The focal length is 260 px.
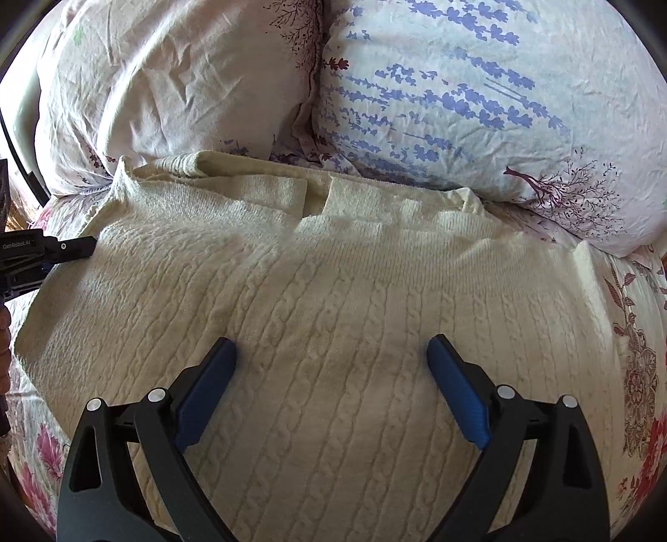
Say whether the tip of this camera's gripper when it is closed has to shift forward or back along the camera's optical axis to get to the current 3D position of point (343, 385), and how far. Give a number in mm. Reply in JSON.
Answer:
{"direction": "back", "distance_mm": 33}

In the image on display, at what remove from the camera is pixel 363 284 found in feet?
0.422

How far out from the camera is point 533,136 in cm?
10.3

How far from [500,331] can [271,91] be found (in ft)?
0.649

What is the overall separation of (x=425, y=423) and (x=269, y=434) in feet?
0.199

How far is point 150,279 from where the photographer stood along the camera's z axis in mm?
120

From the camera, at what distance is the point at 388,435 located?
0.267 ft

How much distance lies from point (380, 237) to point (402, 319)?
0.172ft

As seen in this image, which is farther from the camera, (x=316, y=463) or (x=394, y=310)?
(x=394, y=310)

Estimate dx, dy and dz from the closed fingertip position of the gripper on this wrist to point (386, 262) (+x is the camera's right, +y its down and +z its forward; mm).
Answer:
(27, -41, 8)

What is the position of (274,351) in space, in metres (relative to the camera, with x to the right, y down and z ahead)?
(-0.025, 0.035, 0.105)

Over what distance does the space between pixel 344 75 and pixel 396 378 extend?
17.8cm

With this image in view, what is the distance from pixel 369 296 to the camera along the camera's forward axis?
124 millimetres

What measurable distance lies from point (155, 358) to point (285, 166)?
0.145 meters

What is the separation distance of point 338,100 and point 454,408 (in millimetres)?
187

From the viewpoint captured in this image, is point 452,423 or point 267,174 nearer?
point 452,423

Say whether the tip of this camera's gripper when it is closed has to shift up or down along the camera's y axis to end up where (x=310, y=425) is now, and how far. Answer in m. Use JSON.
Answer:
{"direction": "down", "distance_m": 0.023}

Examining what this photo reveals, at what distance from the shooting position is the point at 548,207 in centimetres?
14.4

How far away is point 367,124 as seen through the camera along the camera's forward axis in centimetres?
15.2

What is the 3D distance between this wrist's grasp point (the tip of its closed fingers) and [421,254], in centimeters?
6.8

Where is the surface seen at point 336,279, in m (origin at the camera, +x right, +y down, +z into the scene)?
(0.001, 0.005, 0.130)

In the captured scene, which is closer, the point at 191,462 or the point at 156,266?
the point at 191,462

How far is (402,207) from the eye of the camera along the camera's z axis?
16.0 cm

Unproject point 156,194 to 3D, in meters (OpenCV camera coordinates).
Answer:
(-0.135, -0.058, 0.156)

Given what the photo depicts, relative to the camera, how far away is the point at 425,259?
0.138 meters
